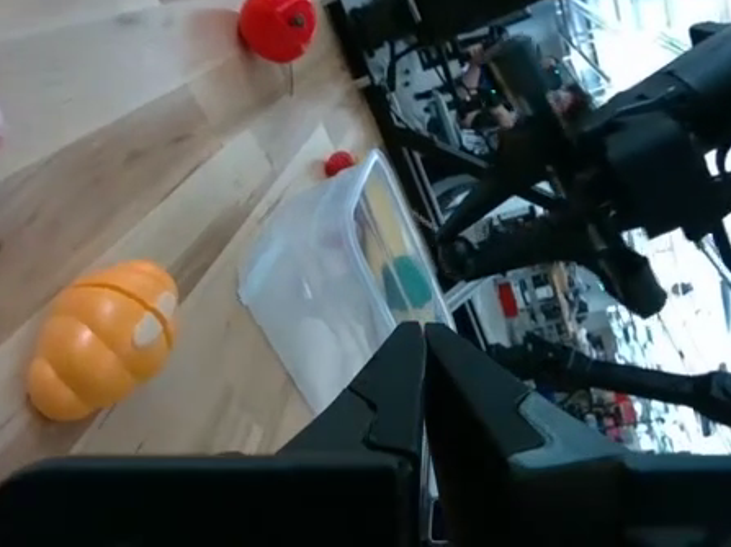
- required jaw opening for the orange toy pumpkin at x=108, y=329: 1.7 in
